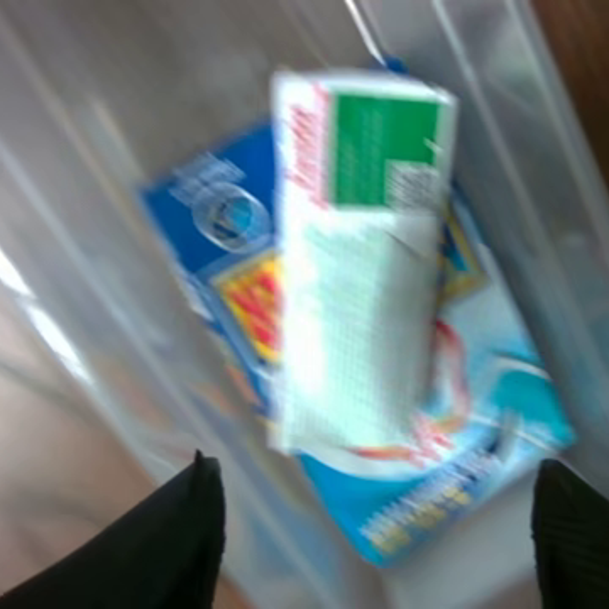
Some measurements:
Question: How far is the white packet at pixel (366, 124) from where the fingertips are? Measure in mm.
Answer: I estimate 107 mm.

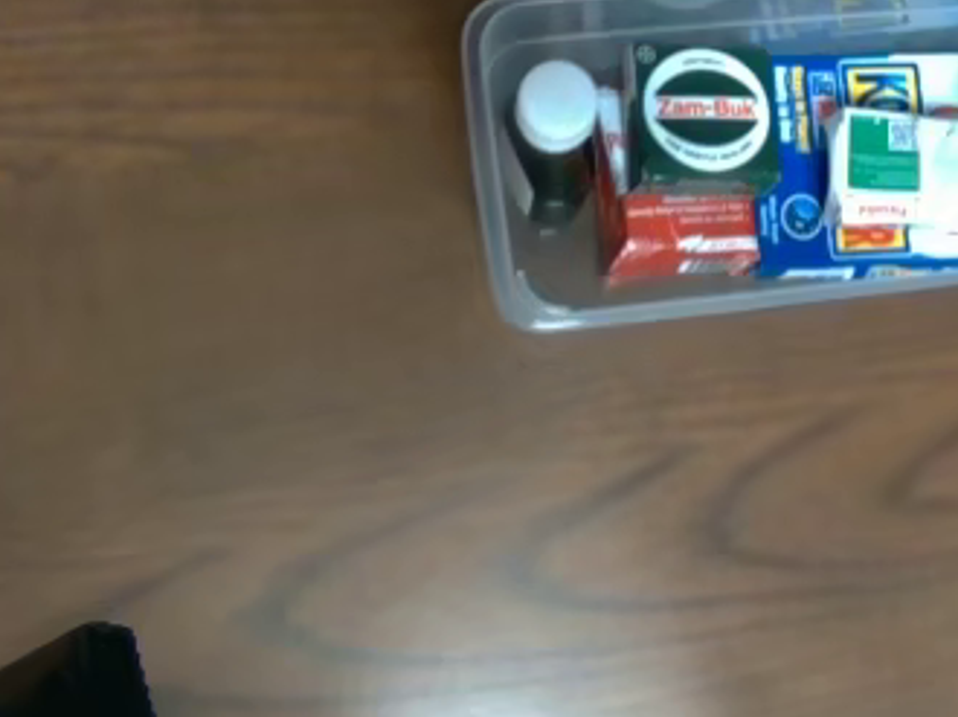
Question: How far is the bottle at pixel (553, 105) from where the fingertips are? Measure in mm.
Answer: I estimate 275 mm.

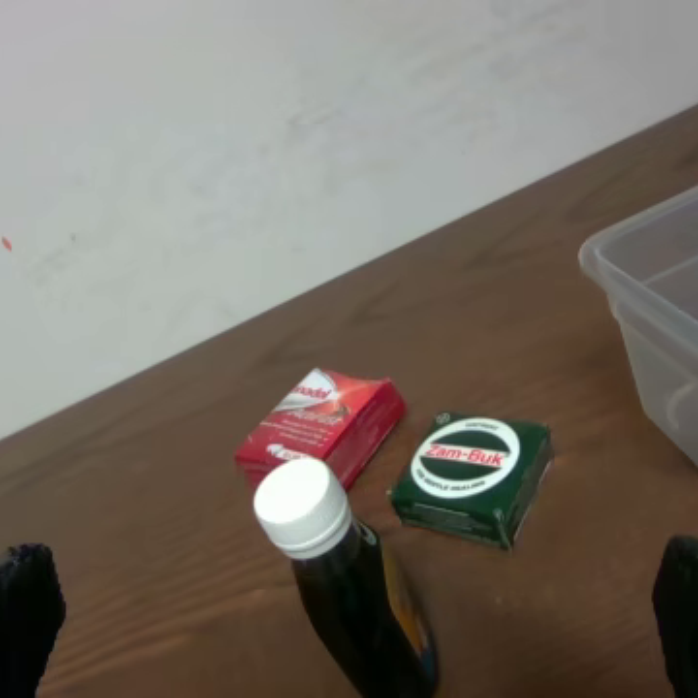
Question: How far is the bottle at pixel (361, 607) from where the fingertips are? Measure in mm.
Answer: I estimate 138 mm.

